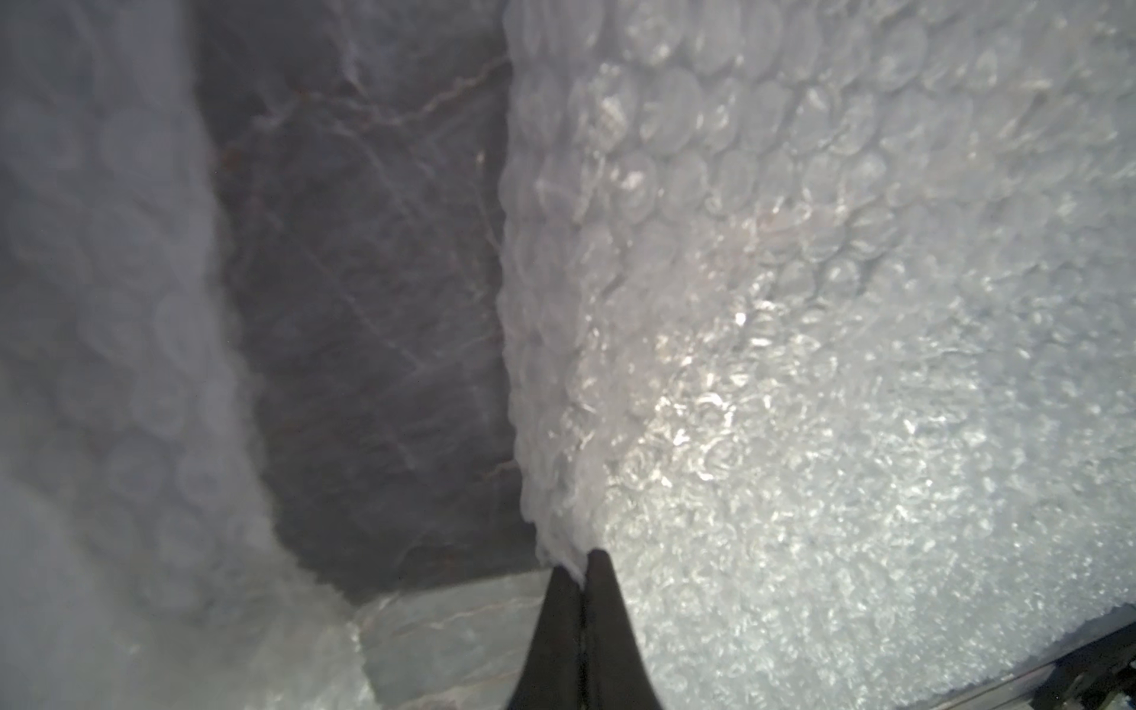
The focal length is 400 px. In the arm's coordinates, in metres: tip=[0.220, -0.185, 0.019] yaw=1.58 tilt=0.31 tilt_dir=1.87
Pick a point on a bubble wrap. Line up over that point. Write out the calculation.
Bubble wrap: pixel (818, 306)
Where the gripper would land: (568, 564)
Error right in the image ≈ 0.055 m
Error up in the image ≈ 0.060 m
Image right, in the arm's axes = (cos(yaw), sin(yaw)) = (cos(1.58), sin(1.58)) = (-0.009, 1.000)
Image up, in the arm's axes = (-sin(yaw), cos(yaw)) = (-1.000, -0.009)
Move = error right × image right + error up × image up = 0.055 × (-0.009, 1.000) + 0.060 × (-1.000, -0.009) = (-0.060, 0.054) m
Goal = tip + move = (0.220, -0.185) + (-0.060, 0.054) = (0.160, -0.131) m
Length of the move = √((-0.060)² + 0.054²) = 0.081 m
Lined up to begin with (within 0.02 m)? 0.081 ≥ 0.02, so no
